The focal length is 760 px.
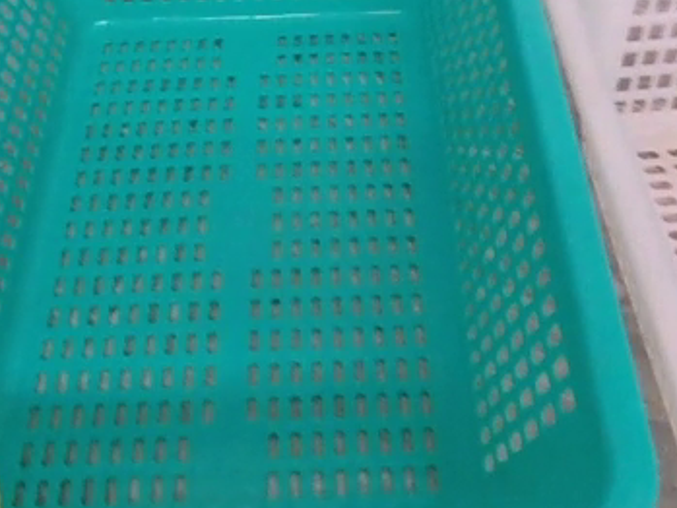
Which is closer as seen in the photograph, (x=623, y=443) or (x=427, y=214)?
(x=623, y=443)

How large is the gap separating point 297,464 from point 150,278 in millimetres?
110

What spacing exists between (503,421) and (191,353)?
13.8 centimetres

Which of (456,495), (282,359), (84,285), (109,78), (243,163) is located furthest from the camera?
(109,78)

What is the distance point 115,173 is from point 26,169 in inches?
1.64

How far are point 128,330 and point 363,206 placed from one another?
12.0 cm

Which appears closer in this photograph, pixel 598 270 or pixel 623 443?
pixel 623 443

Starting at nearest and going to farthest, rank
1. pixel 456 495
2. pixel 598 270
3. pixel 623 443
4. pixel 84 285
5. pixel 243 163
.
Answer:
pixel 623 443 < pixel 598 270 < pixel 456 495 < pixel 84 285 < pixel 243 163

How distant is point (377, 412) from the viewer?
31.5cm

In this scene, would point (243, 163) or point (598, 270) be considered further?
point (243, 163)

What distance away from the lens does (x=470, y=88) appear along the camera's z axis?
0.33m

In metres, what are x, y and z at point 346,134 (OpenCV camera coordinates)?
(0.004, -0.061, 0.386)

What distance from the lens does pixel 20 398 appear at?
32.6 cm

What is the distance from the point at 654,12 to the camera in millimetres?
331

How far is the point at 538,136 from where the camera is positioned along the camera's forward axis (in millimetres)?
258

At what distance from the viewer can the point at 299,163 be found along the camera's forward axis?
14.92 inches

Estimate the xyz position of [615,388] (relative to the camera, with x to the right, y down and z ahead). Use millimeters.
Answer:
(78, 38, 214)

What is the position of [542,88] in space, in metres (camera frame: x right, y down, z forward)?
(0.072, -0.059, 0.265)

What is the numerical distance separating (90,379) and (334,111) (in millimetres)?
176

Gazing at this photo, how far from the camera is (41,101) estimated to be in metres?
0.39

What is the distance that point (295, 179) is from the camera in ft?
1.23

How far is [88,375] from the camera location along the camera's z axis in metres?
0.33

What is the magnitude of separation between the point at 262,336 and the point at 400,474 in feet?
0.27
